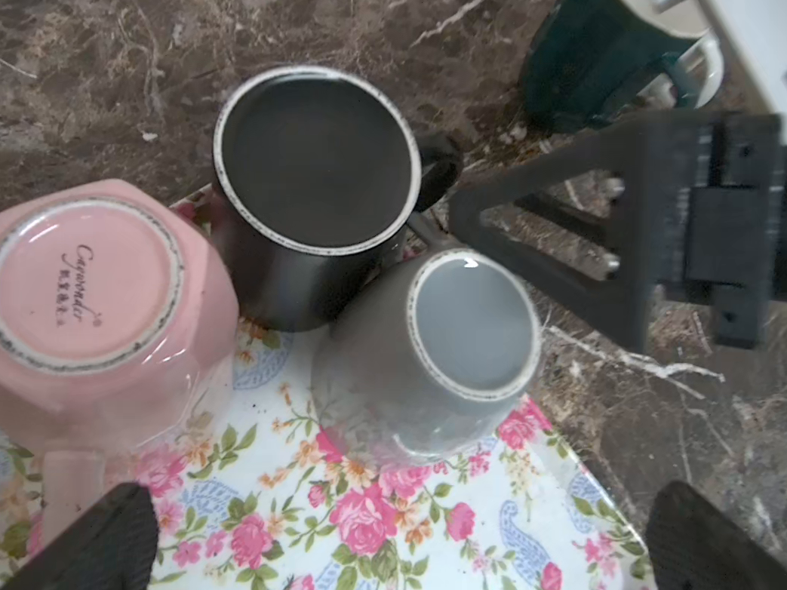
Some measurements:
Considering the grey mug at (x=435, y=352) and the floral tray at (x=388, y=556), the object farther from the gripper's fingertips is the floral tray.
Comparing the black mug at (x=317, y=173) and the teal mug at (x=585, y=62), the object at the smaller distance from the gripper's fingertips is the black mug.
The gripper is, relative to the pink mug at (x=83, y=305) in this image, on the right.
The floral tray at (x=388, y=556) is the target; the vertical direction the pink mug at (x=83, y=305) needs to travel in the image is down.
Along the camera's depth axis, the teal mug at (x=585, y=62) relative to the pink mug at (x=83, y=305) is farther.
